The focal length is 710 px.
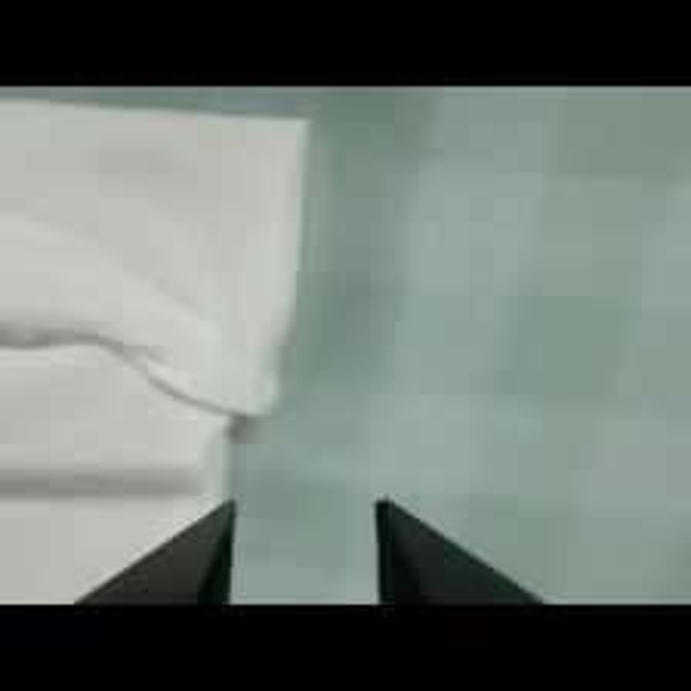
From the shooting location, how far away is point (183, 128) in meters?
0.25

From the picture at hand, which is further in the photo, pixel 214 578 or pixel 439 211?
pixel 439 211

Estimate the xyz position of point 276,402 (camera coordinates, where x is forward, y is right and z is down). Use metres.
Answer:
(0.276, -0.009, 0.007)

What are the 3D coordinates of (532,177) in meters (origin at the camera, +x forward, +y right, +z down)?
(0.241, 0.079, -0.070)

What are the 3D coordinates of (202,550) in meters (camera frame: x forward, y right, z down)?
(0.157, -0.022, 0.037)

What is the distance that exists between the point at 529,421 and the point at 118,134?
0.18 metres

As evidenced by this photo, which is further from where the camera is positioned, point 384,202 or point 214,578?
point 384,202

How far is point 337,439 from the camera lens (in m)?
0.28

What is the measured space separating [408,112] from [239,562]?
18.8 cm

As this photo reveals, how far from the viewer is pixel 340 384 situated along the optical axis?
270 millimetres

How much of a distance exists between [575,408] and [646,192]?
0.08 metres

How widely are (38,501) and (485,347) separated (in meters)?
0.20

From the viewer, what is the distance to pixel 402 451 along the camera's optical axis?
0.898ft

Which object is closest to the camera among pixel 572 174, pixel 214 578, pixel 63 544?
pixel 214 578

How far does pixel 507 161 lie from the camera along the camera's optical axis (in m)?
0.24

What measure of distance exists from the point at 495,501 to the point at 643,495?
0.175ft

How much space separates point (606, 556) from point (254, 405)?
0.485ft

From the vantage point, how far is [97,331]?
0.28 meters

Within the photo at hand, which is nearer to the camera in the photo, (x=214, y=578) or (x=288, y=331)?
(x=214, y=578)

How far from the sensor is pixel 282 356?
0.887 feet

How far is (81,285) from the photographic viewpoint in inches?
10.80

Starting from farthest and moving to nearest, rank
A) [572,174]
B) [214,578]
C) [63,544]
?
[63,544], [572,174], [214,578]

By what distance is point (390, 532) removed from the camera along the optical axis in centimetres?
17.5
